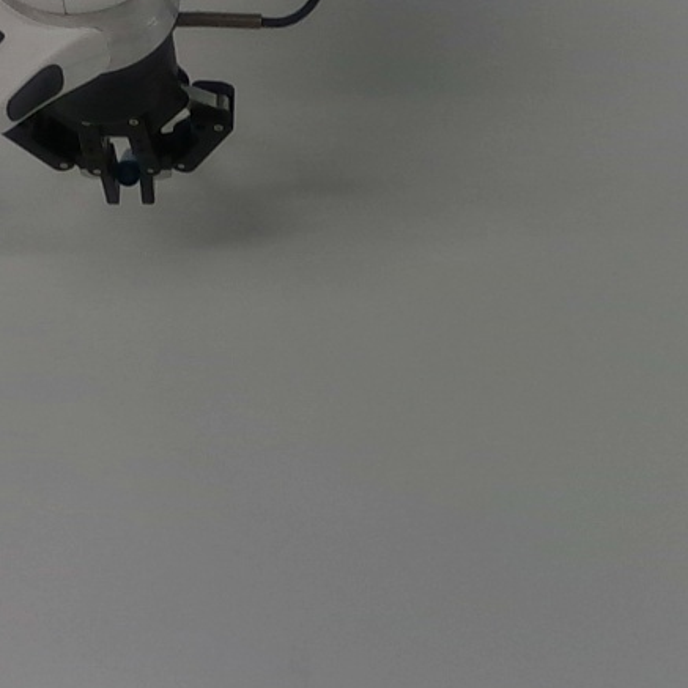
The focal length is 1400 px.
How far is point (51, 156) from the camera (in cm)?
78.9
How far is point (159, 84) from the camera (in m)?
0.709
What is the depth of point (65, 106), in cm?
70.5
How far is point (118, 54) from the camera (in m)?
0.653
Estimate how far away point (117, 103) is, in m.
0.697
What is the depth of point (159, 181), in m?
0.828
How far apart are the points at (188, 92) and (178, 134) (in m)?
0.051
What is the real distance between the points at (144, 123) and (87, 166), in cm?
6.9
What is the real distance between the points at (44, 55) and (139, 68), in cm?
6.7
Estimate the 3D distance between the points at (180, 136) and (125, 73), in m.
0.122
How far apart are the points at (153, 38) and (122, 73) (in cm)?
2.8
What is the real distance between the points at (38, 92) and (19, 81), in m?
0.015
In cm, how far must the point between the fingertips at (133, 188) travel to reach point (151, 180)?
3.4
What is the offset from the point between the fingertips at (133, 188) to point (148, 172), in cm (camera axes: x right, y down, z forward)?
1.6, -0.5, -4.0
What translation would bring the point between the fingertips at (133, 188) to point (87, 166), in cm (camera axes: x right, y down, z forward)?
-1.8, -0.7, -4.8
